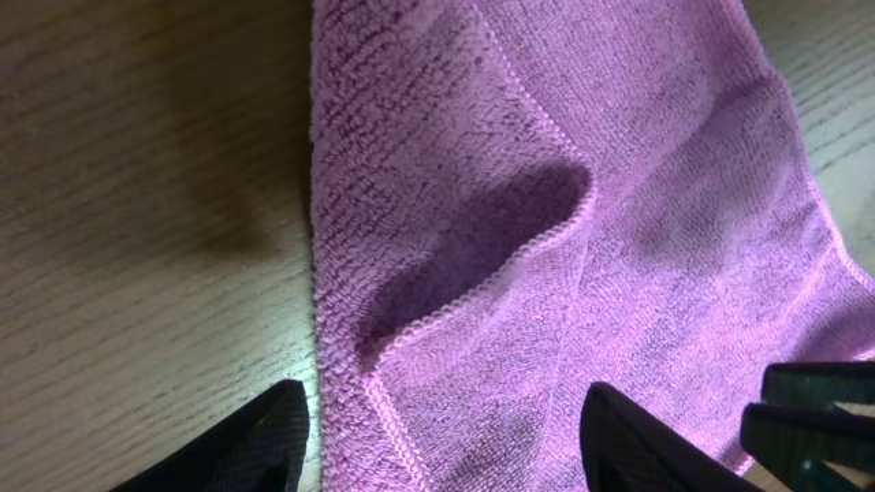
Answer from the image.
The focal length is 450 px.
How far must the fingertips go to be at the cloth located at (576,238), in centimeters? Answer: The gap is 6.6 cm.
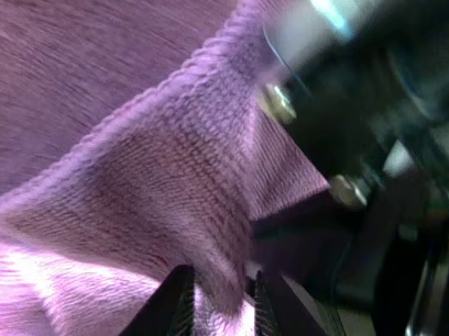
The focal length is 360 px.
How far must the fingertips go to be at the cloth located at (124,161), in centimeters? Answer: The gap is 5.4 cm.
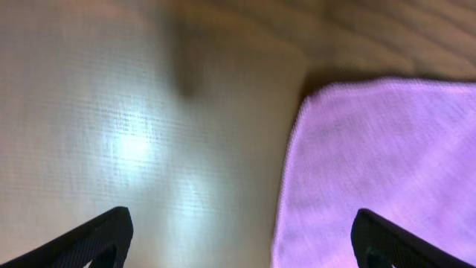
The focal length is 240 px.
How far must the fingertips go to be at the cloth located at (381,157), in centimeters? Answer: The gap is 14.6 cm.
